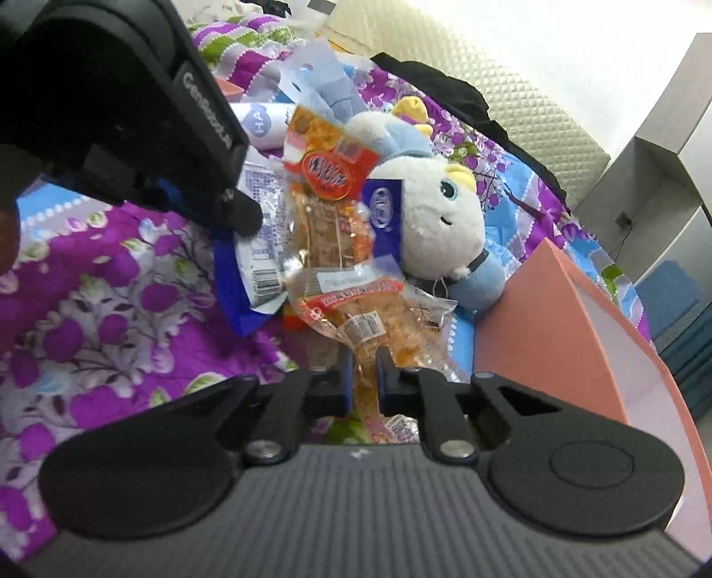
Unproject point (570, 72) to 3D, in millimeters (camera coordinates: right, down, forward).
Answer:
(1200, -1166, 1342)

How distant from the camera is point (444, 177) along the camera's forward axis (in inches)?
11.38

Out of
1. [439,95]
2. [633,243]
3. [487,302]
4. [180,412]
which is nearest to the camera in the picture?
[180,412]

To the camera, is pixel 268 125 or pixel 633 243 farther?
pixel 633 243

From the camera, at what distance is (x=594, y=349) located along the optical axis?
0.15m

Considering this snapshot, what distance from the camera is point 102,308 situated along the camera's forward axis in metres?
0.14

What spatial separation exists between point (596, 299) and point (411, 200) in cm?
23.9

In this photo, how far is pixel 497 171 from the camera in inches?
23.23

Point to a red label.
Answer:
[326, 175]

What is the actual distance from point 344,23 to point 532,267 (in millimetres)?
1863

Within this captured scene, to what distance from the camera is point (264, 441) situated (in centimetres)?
5.8

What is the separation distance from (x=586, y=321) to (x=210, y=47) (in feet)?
2.44

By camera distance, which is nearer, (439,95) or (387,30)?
(439,95)

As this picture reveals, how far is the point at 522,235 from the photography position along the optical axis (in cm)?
55.4

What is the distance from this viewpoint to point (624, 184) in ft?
4.96

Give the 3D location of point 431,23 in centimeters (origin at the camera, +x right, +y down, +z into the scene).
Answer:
(38.2, -136.8, 137.8)

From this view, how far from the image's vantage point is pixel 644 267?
4.467ft

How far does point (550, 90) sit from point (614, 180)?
0.68m
